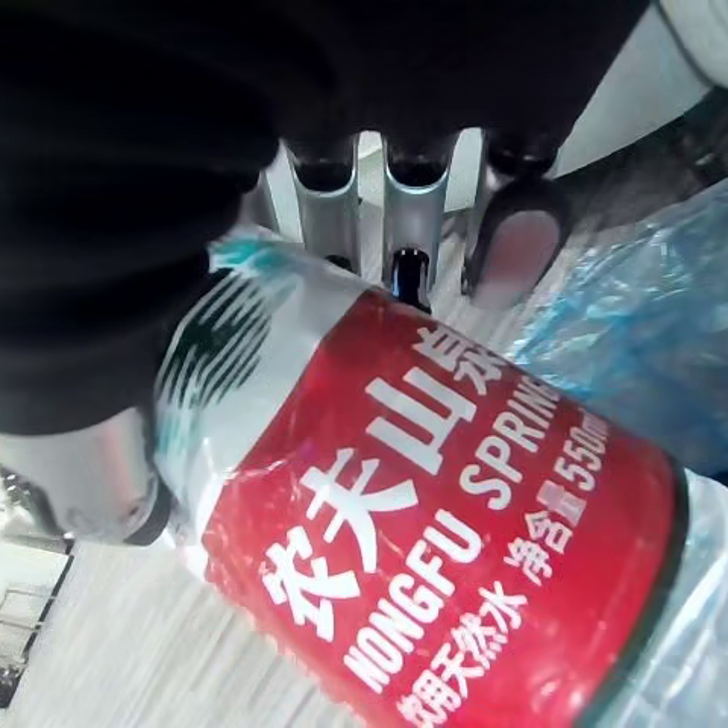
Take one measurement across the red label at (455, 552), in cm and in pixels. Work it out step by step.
Physical size ~ 5.7 cm
Endpoints: (260, 439), (622, 649)
Size in pixels = sqrt((622 - 260)**2 + (649 - 439)**2) = 419 px
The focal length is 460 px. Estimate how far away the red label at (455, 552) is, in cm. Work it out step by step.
Depth = focal length * physical size / size in pixels = 460 * 5.7 / 419 = 6.3 cm
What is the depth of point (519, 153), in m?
0.080
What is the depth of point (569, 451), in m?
0.071
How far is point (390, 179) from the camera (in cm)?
11.6
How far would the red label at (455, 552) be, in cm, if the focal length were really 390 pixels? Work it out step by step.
Depth = focal length * physical size / size in pixels = 390 * 5.7 / 419 = 5.3 cm
